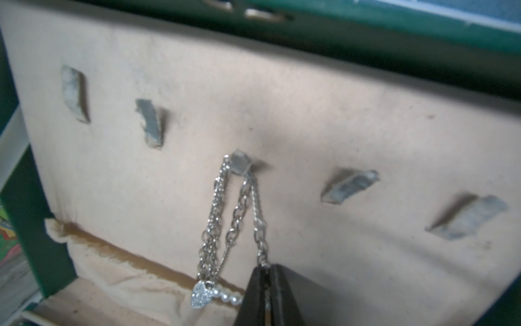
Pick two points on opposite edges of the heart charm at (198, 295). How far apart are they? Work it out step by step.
True span ≈ 1.1 cm
Edges: (193, 289), (206, 304)
Span in the image = √((206 - 193)² + (304 - 289)²) = 20 px
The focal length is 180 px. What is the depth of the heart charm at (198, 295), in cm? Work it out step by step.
Distance from the camera = focal length · true span / span in the image = 180 · 1.1 / 20 = 9.9 cm
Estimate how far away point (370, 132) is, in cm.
6.2
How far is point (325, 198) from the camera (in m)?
0.07
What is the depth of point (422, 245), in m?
0.07
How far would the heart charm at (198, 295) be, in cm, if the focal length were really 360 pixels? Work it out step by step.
Distance from the camera = focal length · true span / span in the image = 360 · 1.1 / 20 = 19.8 cm
